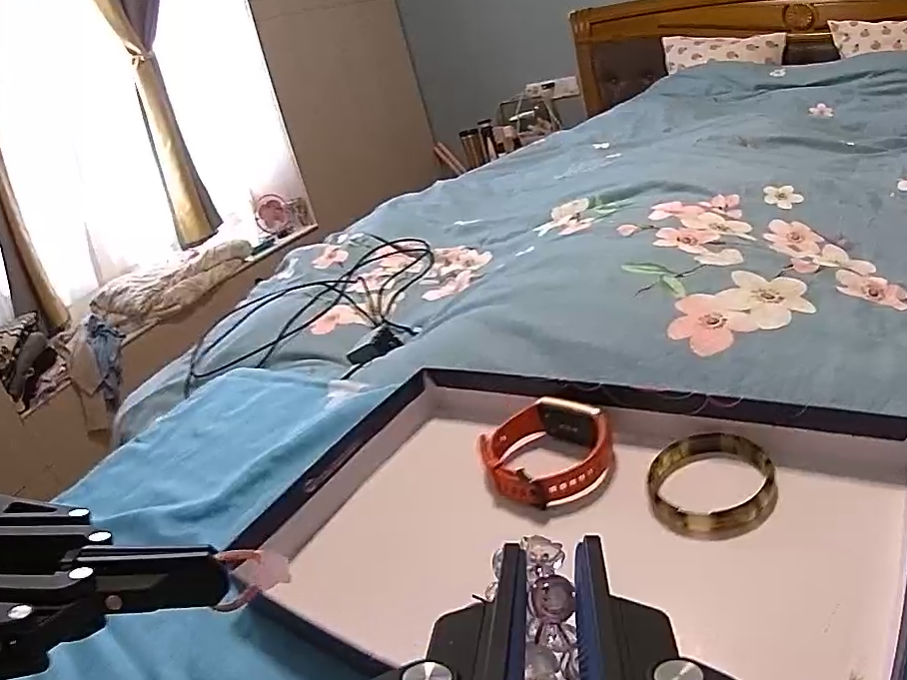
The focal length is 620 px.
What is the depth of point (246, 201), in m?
2.379
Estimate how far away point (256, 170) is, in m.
2.355
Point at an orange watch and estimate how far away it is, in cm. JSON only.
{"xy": [578, 424], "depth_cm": 32.5}
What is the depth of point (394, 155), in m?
2.657
